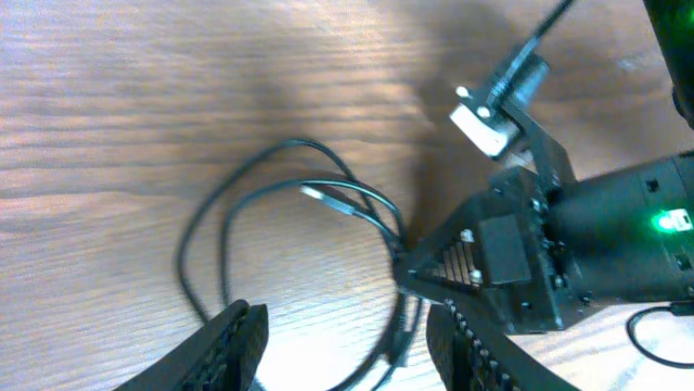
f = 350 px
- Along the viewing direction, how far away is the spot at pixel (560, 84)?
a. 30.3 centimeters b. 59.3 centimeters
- a
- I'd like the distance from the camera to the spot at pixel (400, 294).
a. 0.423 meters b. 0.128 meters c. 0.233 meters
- c
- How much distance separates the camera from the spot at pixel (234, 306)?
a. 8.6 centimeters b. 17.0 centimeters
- a
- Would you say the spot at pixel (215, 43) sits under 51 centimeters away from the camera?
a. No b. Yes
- b
